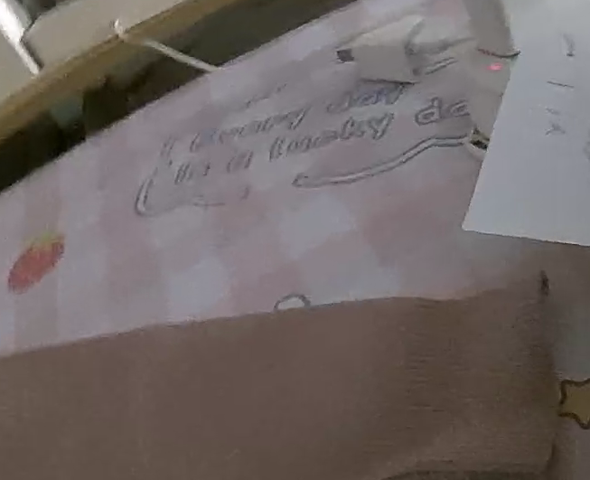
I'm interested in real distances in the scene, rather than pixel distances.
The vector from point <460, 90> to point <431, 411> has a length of 165 millimetres.
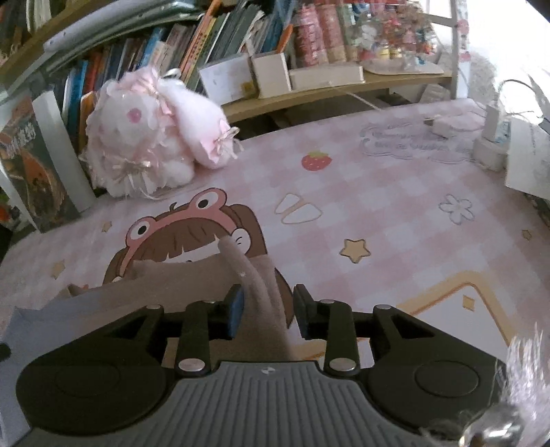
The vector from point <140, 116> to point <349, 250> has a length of 272 millimetres.
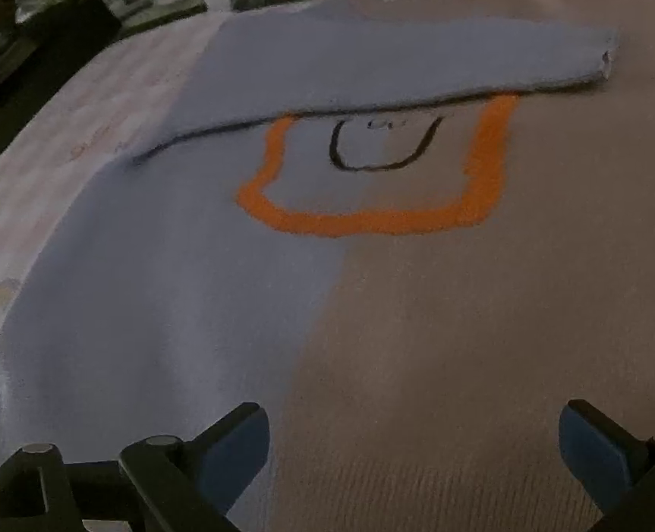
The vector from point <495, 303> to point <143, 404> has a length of 147 millimetres.
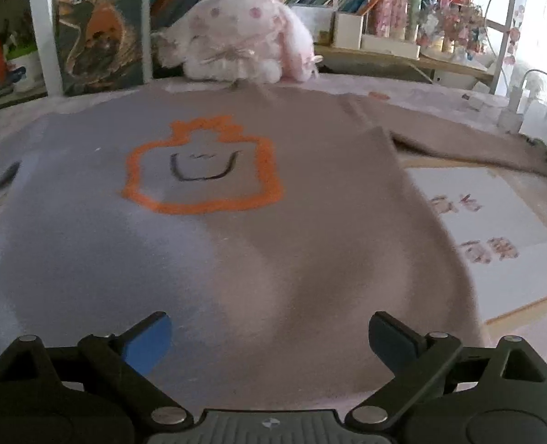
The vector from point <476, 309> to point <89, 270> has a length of 255 millimetres.
